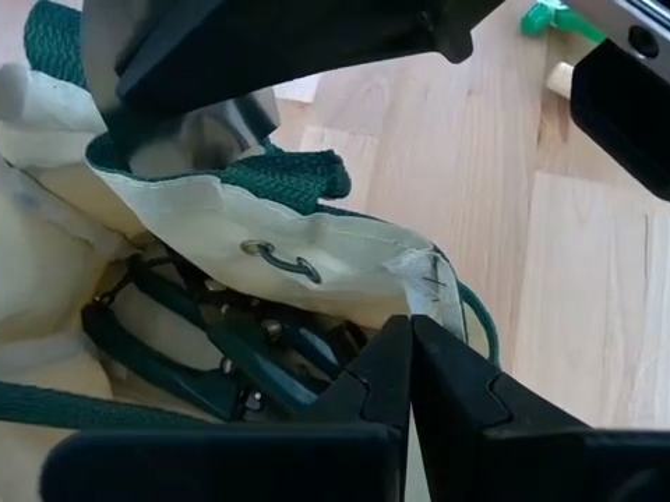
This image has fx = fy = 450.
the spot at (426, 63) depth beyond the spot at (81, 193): 12.2 cm
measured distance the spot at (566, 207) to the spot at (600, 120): 17.8 cm
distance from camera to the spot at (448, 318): 11.3 cm
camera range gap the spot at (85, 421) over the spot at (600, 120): 5.3 cm
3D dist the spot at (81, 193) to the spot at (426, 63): 21.9 cm
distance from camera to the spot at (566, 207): 25.7 cm
